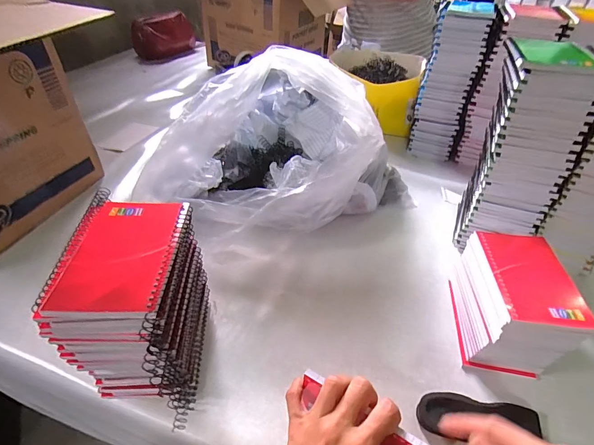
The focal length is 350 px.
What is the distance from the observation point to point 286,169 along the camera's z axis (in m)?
0.568

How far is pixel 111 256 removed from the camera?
0.299 metres

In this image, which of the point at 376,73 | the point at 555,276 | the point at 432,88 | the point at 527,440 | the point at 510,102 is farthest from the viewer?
the point at 376,73

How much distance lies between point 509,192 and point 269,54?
0.394m

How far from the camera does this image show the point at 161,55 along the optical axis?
1169 millimetres

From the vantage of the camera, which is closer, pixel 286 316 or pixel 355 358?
pixel 355 358

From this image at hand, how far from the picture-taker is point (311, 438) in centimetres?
28.6

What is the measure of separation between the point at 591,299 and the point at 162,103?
99.5 cm

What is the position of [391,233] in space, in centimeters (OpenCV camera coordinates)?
(15.7, 1.9, 58.5)

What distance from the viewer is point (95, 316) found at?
271 mm

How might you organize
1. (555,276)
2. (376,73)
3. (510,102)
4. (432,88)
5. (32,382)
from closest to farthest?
(555,276), (510,102), (32,382), (432,88), (376,73)

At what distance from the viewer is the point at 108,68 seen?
105.9 cm

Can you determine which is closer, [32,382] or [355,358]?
[355,358]

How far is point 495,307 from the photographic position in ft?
1.198

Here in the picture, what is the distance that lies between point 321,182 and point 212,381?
28.5 centimetres

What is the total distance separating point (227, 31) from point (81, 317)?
998mm

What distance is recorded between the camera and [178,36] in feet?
3.839

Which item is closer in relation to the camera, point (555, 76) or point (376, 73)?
point (555, 76)

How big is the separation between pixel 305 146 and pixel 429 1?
2.644 ft

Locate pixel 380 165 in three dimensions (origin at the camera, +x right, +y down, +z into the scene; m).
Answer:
(0.150, -0.101, 0.632)

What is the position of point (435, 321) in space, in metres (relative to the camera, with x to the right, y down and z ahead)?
(0.181, 0.129, 0.459)

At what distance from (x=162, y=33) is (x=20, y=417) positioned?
1247 millimetres

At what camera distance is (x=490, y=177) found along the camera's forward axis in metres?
0.481
